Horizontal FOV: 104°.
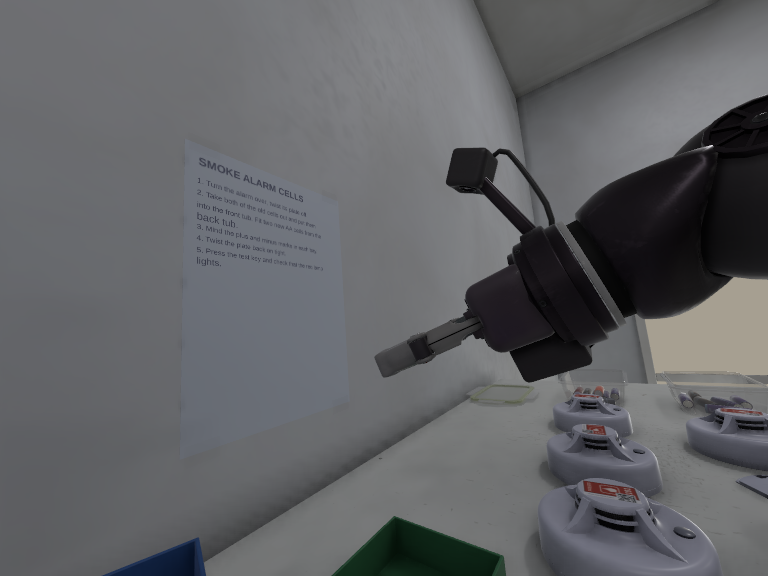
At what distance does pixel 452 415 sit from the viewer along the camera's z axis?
1.918 feet

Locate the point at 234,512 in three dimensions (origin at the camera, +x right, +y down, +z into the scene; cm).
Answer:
(-14.1, 21.2, 28.4)

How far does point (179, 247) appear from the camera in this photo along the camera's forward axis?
279mm

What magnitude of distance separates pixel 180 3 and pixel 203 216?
0.227 meters

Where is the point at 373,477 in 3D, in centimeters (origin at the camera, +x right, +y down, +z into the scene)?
(-1.3, 22.8, 36.2)

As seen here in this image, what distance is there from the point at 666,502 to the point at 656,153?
6.981 feet

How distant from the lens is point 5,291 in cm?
19.4

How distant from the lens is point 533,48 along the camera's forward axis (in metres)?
1.776

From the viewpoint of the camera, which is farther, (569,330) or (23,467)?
(23,467)

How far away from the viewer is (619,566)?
0.579 feet

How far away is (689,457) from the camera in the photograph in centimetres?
35.1

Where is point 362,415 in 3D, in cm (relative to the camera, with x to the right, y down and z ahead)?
(-3.2, 18.7, 44.0)

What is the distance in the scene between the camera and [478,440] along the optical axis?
45.1 centimetres

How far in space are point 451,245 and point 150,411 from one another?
0.706 m

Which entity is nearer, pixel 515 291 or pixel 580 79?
pixel 515 291

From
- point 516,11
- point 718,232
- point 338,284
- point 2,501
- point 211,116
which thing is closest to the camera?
point 718,232

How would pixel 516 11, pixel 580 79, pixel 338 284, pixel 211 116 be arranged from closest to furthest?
pixel 211 116 < pixel 338 284 < pixel 516 11 < pixel 580 79

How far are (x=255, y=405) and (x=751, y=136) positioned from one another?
381mm

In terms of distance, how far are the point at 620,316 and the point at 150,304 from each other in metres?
0.329

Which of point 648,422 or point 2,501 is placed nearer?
point 2,501

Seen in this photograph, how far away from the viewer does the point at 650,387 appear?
67.9 centimetres

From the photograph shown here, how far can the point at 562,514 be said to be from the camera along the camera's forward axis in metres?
0.226

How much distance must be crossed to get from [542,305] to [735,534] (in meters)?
0.275
